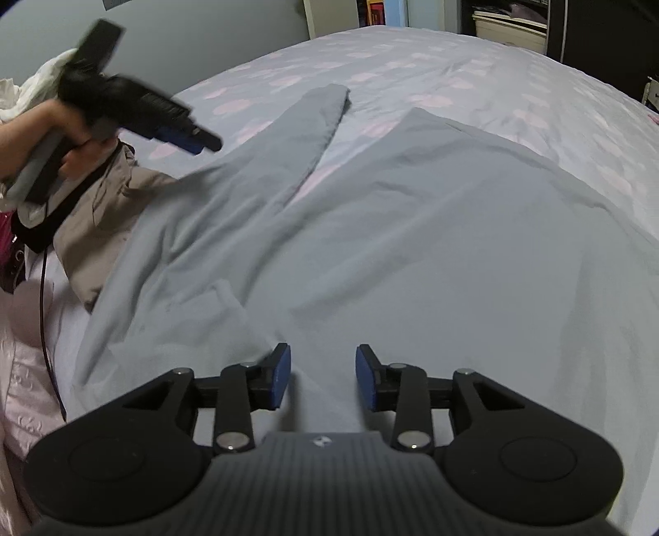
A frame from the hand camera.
Question: As seen in the photo, which lies farther from the camera: the surface at column 265, row 257 or the surface at column 180, row 83? Format: JSON
Answer: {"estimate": "surface at column 180, row 83"}

Question: So how far away from us is the surface at column 416, row 276 in this picture? Measure in centimeters. Roughly is fine. Format: JSON
Answer: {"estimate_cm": 22}

Question: In the actual world, the surface at column 180, row 83 is how far from the surface at column 265, row 257? Measure in centimeters. Roughly is fine. Format: JSON
Answer: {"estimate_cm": 167}

Question: Taking 8.6 centimeters as the threshold, is the surface at column 506, row 307 beyond it from the camera? Format: JSON
Answer: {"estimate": true}

Question: How far off is the surface at column 127, row 207 from whoever took this picture? Measure in centimeters. Roughly is fine. Format: JSON
Answer: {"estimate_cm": 32}

Question: Please compute the straight-line distance between the surface at column 117, row 66 and the surface at column 413, row 352. Measure in centimeters. Roughly is fine. Format: JSON
Answer: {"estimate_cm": 176}

Question: Tell me the distance from the camera to the surface at column 413, row 352. Measure in centimeters. Roughly is fine. Format: JSON
Answer: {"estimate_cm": 19}

